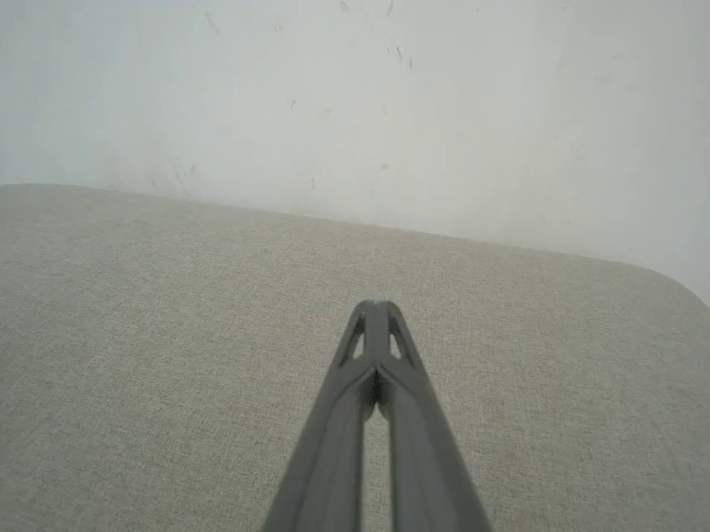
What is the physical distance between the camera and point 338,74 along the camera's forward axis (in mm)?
534

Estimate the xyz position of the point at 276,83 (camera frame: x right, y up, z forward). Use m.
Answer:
(-0.119, 0.279, 0.560)

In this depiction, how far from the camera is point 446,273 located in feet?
1.319

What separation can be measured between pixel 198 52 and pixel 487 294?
54.6cm

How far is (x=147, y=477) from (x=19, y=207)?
0.465 m

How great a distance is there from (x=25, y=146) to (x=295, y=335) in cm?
78.1

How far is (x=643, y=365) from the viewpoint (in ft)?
1.005

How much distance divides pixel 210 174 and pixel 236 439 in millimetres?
551

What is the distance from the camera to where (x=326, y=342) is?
303mm

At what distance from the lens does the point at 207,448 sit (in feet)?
0.773

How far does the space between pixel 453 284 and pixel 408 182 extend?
0.910ft

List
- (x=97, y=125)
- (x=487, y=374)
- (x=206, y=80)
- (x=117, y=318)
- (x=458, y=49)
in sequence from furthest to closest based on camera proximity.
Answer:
(x=97, y=125) > (x=206, y=80) > (x=458, y=49) > (x=117, y=318) > (x=487, y=374)

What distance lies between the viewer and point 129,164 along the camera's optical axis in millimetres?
700

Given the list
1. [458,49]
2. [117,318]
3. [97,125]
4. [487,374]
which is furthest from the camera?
[97,125]

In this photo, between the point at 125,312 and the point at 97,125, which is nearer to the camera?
the point at 125,312

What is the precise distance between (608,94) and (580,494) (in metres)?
0.508

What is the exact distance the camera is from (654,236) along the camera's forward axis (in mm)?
571

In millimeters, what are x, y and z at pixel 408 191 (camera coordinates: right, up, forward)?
(92, 127, 620)

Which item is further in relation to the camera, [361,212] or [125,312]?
[361,212]

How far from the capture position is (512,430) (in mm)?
249

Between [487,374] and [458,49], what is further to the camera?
[458,49]

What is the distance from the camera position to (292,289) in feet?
1.172

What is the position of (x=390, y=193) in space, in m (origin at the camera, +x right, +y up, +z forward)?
(0.062, 0.126, 0.628)
